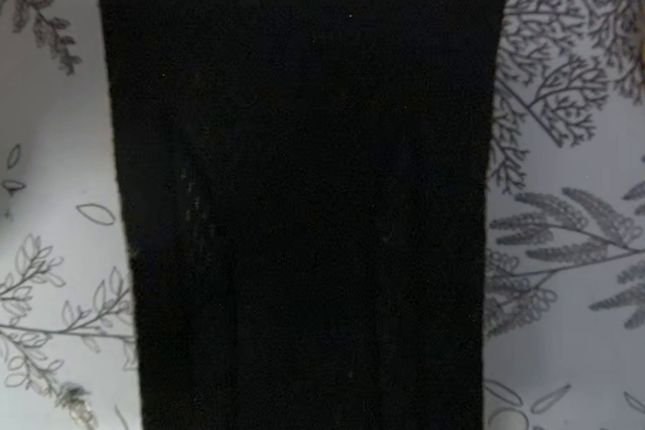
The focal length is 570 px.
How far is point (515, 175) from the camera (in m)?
0.112
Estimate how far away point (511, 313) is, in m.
0.115
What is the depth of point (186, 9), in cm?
10.3
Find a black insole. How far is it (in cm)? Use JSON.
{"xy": [317, 92], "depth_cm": 10.5}
